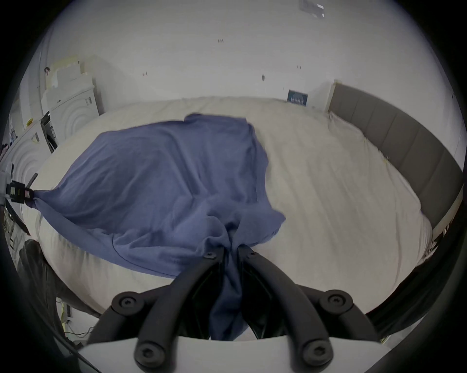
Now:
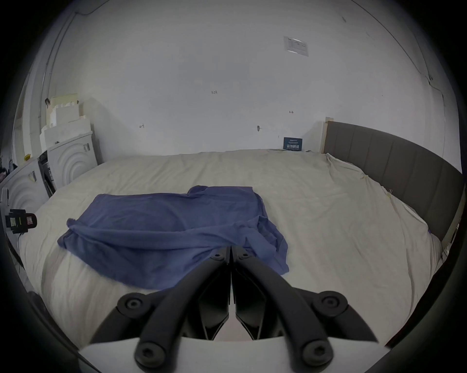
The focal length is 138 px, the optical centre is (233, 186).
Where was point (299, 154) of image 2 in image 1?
[302, 107]
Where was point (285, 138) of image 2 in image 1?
[290, 91]
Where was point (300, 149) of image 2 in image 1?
[304, 104]
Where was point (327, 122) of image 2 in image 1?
[336, 84]
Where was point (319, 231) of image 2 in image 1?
[306, 160]
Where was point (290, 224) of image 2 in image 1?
[278, 148]
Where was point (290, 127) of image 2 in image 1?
[296, 82]
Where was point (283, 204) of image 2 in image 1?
[274, 134]
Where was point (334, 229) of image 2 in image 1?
[322, 163]
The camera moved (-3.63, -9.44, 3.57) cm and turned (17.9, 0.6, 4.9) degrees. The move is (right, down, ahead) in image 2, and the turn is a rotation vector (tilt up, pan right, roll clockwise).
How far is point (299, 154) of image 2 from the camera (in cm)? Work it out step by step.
Same point in image 1: (302, 107)
Lens distortion: too large to triangulate
Depth: about 92.2 cm
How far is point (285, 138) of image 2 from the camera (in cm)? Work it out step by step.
Same point in image 1: (290, 91)
Lens distortion: too large to triangulate
Depth: about 106.3 cm
